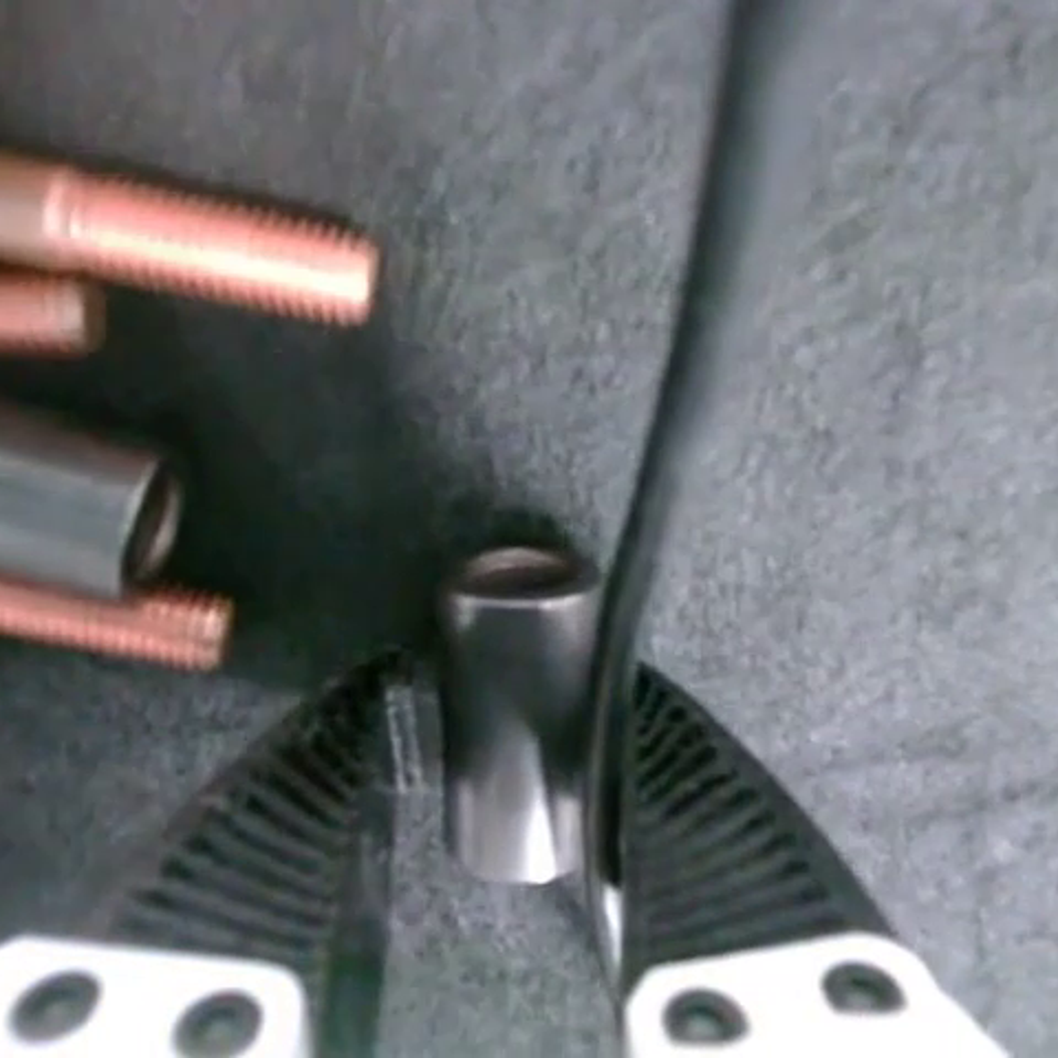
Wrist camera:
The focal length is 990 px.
- So how long's the short dark sleeve seen at x=519, y=728, in cm? Roughly is fine. Digits only.
= 4
- In this image, is the short dark sleeve seen at x=519, y=728 narrower than 4 centimeters? True or false?
= true
- What depth would a depth sensor at the camera report for the short dark sleeve seen at x=519, y=728, in cm? Roughly is fine. Digits only.
= 11
